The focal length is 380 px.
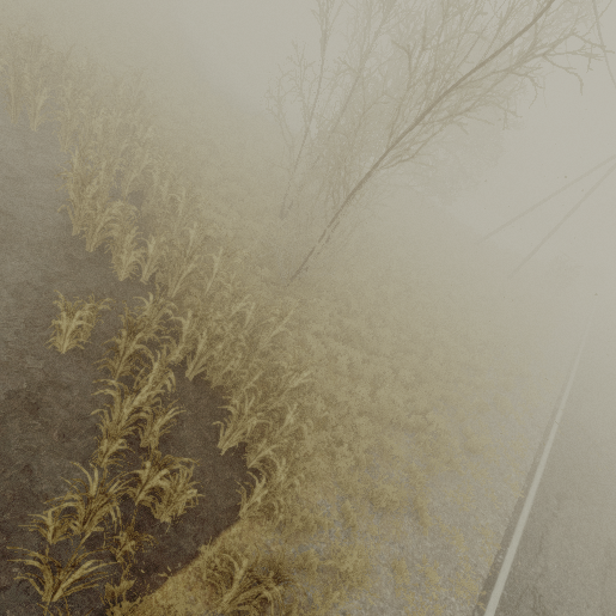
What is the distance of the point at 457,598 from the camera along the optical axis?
799 cm

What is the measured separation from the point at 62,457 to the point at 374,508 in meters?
6.18

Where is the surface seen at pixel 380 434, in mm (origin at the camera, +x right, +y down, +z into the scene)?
(1953, 3378, 10355)

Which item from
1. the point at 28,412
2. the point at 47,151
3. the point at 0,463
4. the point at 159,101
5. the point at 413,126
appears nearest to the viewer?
the point at 0,463

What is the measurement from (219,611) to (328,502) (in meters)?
2.98

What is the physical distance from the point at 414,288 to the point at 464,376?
4797mm

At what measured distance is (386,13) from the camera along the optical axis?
10.6 meters

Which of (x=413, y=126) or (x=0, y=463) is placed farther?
(x=413, y=126)

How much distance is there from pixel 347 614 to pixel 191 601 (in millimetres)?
2710

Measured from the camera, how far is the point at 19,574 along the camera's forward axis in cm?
519

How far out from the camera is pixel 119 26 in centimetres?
2196

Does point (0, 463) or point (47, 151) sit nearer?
point (0, 463)

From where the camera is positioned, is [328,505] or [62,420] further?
[328,505]

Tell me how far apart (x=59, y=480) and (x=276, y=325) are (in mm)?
5130

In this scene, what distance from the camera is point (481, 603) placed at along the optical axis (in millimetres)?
8006

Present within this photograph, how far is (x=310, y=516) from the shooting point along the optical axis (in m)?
7.29

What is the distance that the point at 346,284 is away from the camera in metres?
15.0

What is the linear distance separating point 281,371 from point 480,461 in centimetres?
698

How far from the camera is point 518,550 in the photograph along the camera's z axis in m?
9.59

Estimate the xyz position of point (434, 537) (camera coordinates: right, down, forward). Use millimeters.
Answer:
(2855, 5157, 8771)

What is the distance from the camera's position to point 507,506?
10714 mm

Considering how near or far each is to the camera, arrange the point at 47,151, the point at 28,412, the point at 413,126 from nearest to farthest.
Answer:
the point at 28,412, the point at 413,126, the point at 47,151

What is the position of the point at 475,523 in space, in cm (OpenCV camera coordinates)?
(419, 536, 972)
